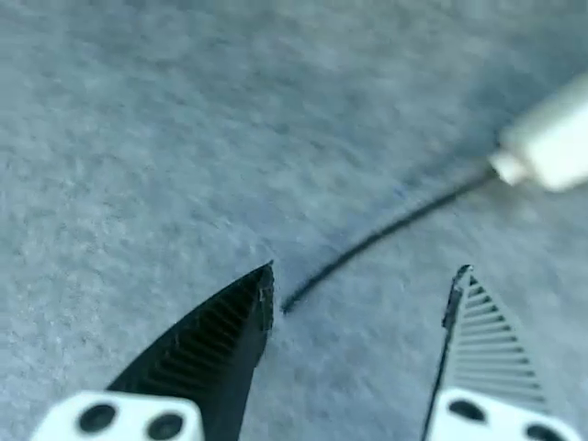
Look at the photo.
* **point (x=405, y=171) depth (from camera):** 16.9 centimetres
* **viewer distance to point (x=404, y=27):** 16.0 centimetres
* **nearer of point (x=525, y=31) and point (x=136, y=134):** Point (x=525, y=31)
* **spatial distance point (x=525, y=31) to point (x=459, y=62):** 2.5 centimetres
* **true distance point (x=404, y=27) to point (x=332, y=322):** 12.5 centimetres
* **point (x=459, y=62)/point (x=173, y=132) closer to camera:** Point (x=459, y=62)
